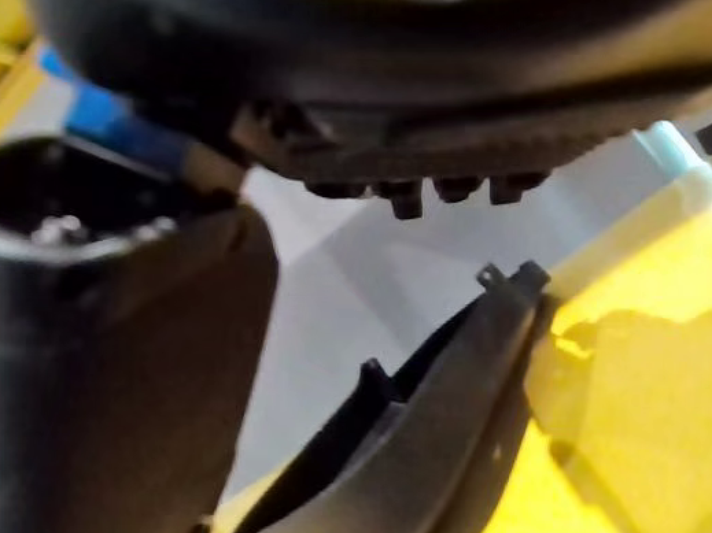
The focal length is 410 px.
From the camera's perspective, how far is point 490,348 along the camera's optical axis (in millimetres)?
170

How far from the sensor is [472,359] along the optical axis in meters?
0.169

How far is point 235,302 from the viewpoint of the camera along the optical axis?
72 millimetres

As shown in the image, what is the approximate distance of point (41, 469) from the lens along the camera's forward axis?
0.172ft

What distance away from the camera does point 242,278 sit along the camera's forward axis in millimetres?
72

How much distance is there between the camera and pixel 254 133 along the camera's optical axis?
0.060m

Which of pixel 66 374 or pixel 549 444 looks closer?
pixel 66 374

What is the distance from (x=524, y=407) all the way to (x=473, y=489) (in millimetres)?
35

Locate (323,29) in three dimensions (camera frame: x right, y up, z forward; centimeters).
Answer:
(-0.4, 2.7, 4.8)

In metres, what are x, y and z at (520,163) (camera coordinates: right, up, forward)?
(0.028, 0.017, 0.069)

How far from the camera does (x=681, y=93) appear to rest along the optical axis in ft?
0.165

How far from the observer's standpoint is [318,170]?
2.71 inches

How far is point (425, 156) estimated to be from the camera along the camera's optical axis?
0.064m

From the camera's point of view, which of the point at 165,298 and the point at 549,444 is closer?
the point at 165,298

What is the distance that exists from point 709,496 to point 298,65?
12.5cm

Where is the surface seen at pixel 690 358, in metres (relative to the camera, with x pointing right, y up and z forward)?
(0.107, -0.030, 0.127)

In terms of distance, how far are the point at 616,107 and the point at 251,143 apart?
5.0 centimetres

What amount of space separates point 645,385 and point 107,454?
0.479ft

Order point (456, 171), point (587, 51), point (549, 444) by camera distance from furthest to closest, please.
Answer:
point (549, 444) → point (456, 171) → point (587, 51)

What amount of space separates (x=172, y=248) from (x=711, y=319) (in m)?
0.164

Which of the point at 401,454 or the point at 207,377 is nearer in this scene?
the point at 207,377

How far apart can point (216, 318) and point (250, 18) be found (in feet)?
0.143

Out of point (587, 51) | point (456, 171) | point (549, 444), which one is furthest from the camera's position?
point (549, 444)
